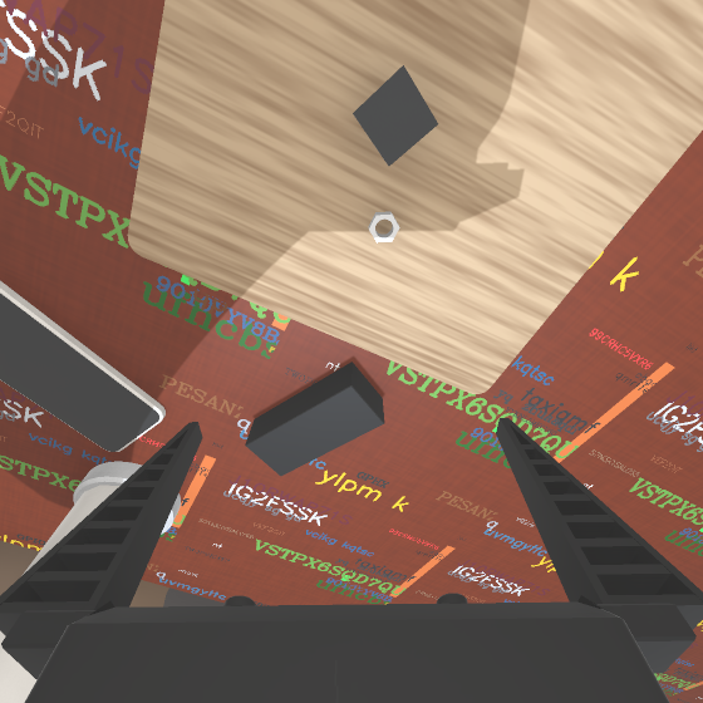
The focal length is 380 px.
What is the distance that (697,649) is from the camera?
1.696 feet

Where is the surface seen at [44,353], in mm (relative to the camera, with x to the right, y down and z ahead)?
(-224, 1, 275)

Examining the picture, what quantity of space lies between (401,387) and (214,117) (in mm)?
213

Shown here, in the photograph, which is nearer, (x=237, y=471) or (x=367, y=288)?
(x=367, y=288)

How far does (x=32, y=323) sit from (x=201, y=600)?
1.252 feet

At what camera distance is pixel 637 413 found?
0.306 meters

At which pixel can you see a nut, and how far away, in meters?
(389, 234), 0.231 meters

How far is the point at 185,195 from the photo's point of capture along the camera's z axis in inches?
8.89

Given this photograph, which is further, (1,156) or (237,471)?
(237,471)

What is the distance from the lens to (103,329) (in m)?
0.274

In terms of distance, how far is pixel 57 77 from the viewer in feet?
0.647

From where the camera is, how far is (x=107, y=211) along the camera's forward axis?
0.759ft

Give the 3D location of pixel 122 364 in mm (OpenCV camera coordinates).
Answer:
(-175, 10, 289)

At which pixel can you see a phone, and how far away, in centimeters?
(70, 378), 28.7 centimeters

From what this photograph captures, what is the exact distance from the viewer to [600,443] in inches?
12.76

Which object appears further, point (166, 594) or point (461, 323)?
point (166, 594)

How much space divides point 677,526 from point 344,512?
33.5 cm

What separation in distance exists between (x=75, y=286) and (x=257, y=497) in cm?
23.7

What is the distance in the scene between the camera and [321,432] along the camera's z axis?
280 millimetres

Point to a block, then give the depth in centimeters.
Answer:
(396, 117), 17.9 centimeters
